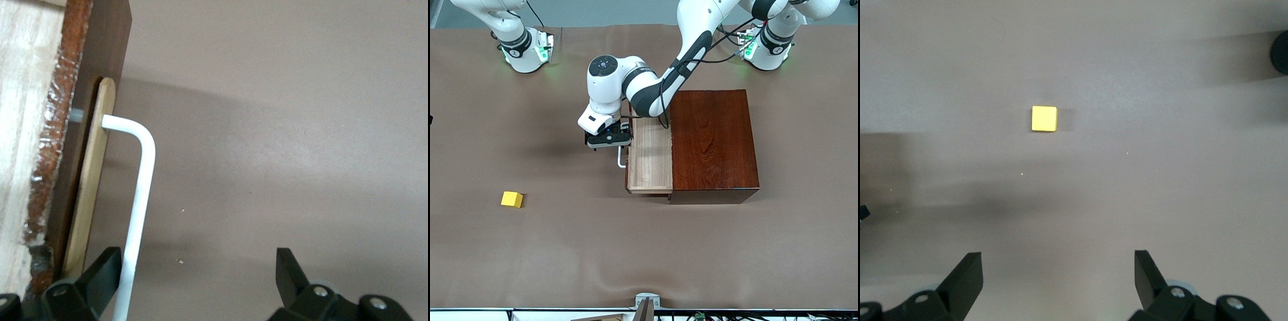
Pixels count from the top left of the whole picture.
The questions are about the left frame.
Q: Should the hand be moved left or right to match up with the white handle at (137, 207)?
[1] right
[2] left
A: [2]
